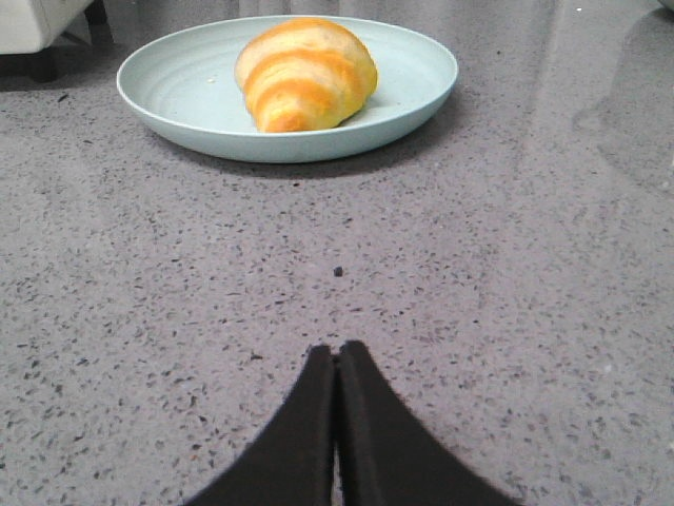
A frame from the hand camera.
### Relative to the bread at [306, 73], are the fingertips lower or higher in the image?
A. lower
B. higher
A

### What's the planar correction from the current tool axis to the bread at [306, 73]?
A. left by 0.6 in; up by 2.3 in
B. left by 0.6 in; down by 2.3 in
A

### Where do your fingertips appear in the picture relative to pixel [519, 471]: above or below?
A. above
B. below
A

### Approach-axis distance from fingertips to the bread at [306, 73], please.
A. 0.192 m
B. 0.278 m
A

